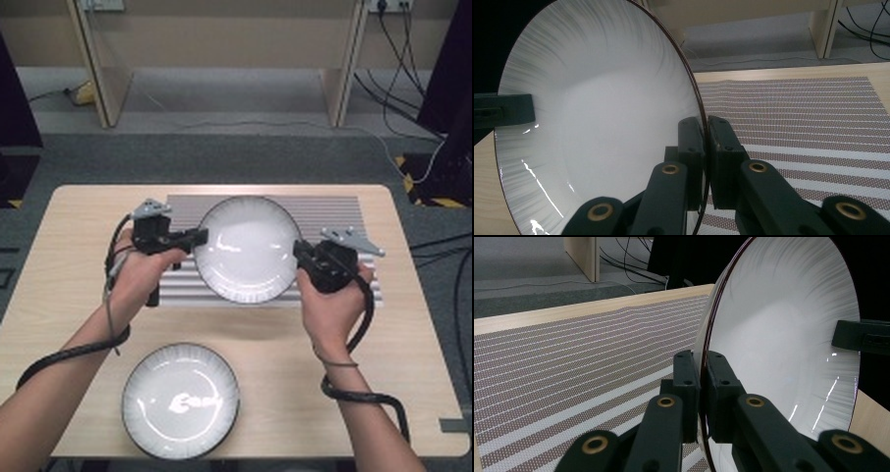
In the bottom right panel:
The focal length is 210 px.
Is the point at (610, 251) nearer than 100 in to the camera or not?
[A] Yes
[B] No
[A] Yes
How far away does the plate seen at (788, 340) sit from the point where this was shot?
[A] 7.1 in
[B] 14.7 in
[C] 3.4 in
[A] 7.1 in
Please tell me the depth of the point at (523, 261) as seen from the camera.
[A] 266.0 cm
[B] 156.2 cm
[B] 156.2 cm
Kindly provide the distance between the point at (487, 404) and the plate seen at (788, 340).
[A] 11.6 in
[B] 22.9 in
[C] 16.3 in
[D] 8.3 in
[A] 11.6 in
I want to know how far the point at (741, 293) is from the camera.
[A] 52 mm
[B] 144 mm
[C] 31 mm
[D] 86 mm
[B] 144 mm
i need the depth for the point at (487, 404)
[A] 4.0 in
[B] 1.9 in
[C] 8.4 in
[C] 8.4 in
